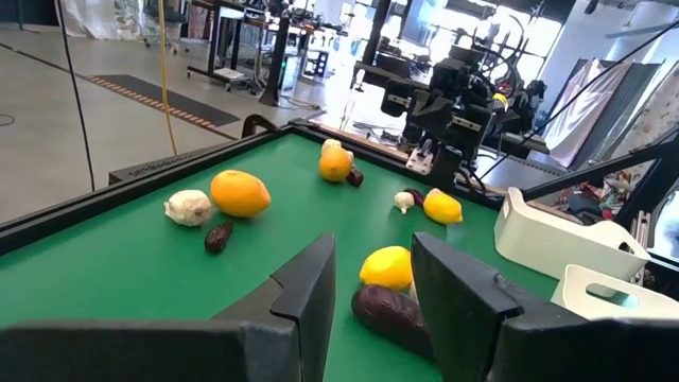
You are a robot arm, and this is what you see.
If someone accidentally deleted half the image and the garlic bulb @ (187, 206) survived, which half went, left or right? Answer: right
Coming at the yellow fruit @ (241, 197) from the side nearest the gripper: is that from the left or right in the image? Answer: right
